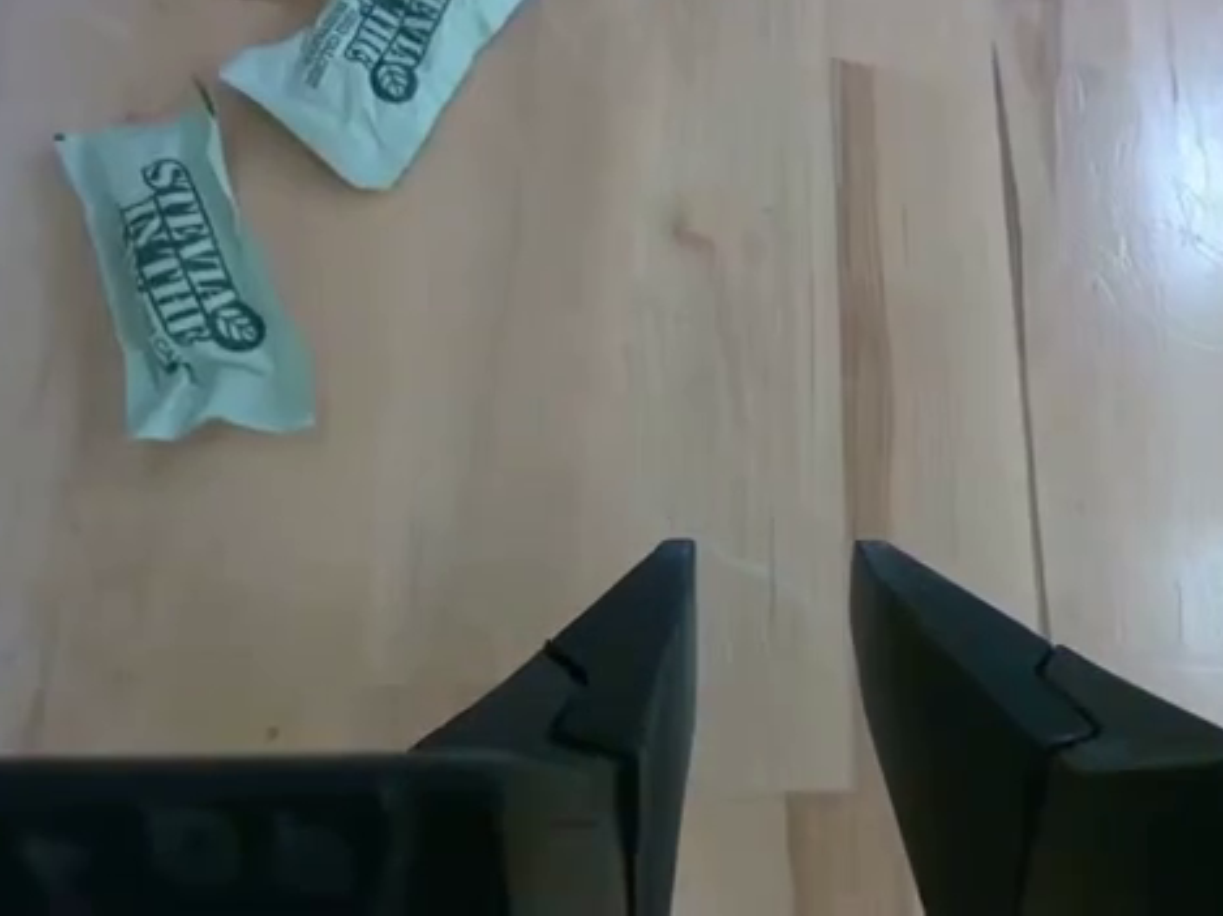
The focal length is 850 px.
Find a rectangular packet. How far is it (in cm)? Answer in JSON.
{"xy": [209, 340], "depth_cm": 13.1}
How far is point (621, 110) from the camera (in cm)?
17.2
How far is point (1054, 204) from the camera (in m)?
0.201
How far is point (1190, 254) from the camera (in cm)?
21.0
